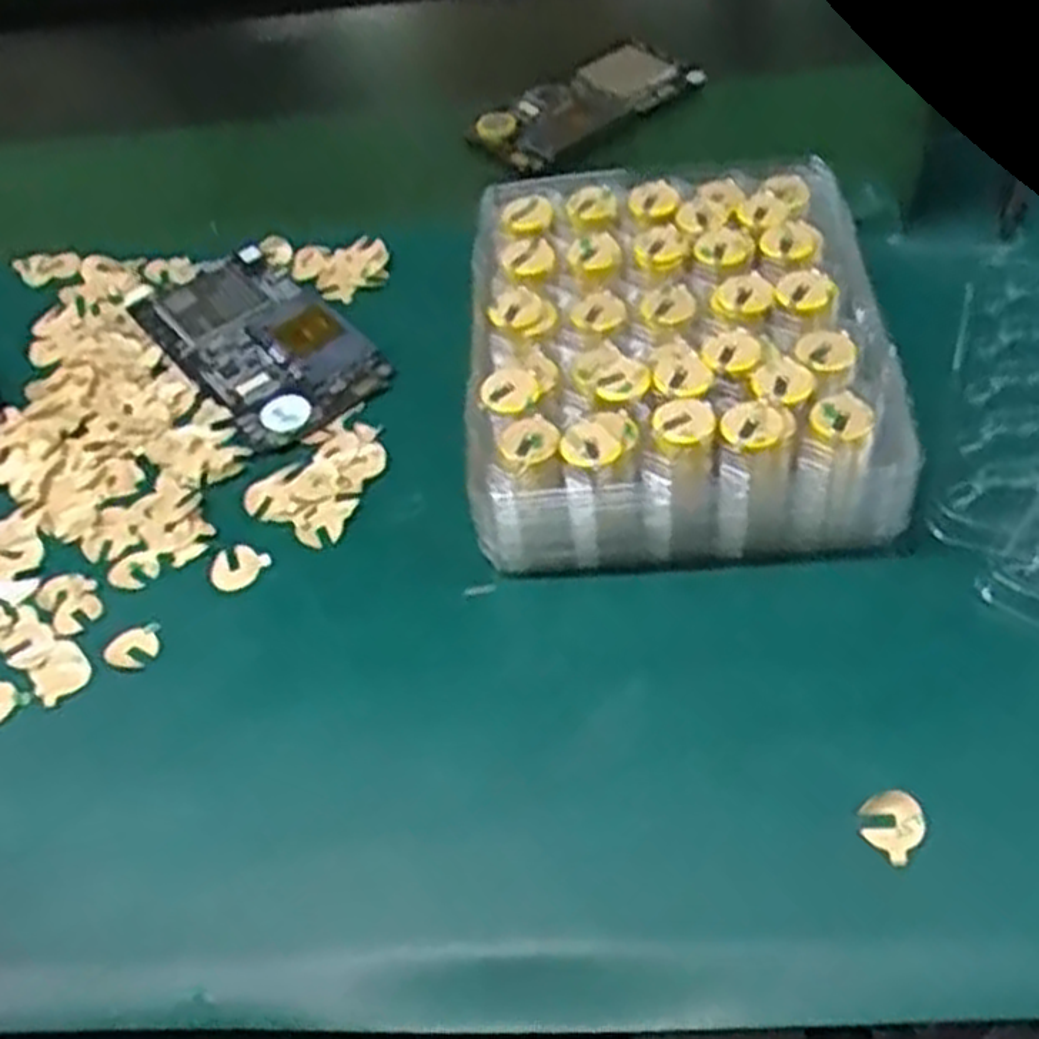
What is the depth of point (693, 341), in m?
0.39
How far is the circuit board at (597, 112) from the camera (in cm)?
57.3
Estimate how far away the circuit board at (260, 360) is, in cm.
47.1
